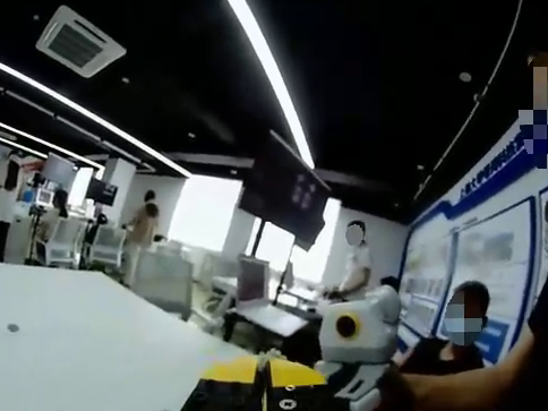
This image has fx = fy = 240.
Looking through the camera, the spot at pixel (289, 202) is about 1.1 metres away.
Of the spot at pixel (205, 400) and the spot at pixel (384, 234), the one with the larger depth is the spot at pixel (384, 234).
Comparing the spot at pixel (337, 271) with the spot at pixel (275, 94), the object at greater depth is the spot at pixel (337, 271).
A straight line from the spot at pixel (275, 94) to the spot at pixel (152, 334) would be 2.1 metres long.
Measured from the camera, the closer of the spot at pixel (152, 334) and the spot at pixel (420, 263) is the spot at pixel (152, 334).
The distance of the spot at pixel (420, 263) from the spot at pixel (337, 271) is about 1.8 metres.
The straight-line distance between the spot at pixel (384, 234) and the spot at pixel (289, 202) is 3.9 metres.
